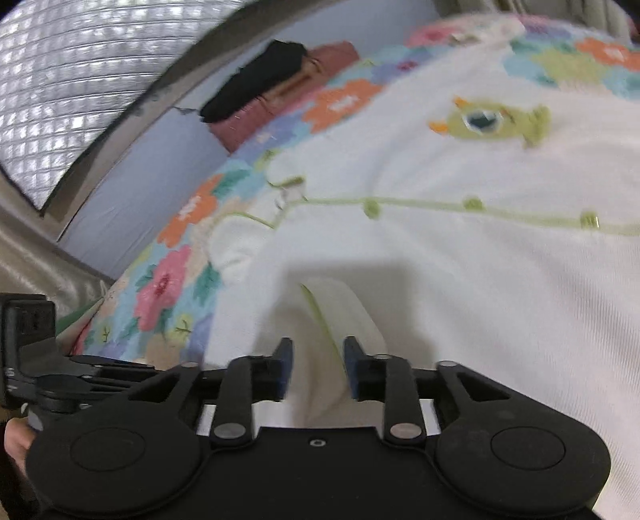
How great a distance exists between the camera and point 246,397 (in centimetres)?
7.2

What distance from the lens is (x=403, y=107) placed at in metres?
0.355

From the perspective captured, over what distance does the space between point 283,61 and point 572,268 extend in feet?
2.459

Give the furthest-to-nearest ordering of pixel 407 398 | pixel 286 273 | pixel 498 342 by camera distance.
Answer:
pixel 286 273 > pixel 498 342 > pixel 407 398

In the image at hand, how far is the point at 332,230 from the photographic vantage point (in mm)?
291

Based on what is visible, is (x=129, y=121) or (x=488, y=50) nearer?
(x=488, y=50)

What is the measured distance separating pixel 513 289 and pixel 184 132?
0.956 m

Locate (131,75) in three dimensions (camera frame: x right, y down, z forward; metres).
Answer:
(-0.545, -0.588, 0.599)

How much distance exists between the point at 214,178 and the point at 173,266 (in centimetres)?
22.0

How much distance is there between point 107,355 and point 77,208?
625 millimetres

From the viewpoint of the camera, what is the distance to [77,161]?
65.1 centimetres

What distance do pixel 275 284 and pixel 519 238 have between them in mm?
223

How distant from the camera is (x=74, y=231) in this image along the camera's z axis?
0.781 m

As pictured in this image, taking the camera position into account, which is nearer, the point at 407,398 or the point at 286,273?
the point at 407,398

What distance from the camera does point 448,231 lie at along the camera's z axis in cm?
22.1

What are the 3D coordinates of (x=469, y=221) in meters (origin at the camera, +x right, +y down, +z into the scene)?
(0.120, -0.045, 0.216)

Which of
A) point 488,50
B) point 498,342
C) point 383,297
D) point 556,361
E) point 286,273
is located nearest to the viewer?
point 556,361

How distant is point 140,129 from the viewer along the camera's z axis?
2.386 ft

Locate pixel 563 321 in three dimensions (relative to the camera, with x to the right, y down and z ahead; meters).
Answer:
(0.151, 0.027, 0.139)

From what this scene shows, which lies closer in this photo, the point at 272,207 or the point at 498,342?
the point at 498,342

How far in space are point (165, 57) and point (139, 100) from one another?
15.3 cm

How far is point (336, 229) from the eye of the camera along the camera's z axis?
289 millimetres

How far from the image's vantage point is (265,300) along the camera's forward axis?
0.293 meters
